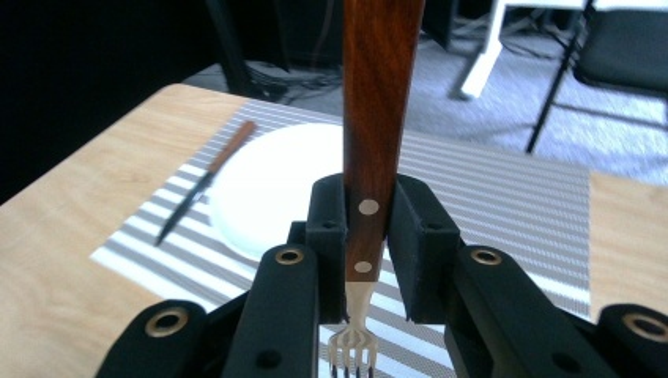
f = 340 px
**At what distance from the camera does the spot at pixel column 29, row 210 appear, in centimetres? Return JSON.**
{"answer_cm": 42.5}

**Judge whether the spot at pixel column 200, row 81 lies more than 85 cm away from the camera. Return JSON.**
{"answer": true}

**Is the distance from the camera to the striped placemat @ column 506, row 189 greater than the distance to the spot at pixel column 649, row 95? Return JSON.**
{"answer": false}

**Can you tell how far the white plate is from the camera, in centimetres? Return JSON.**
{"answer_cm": 39.9}

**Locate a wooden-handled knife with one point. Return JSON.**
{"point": [205, 180]}

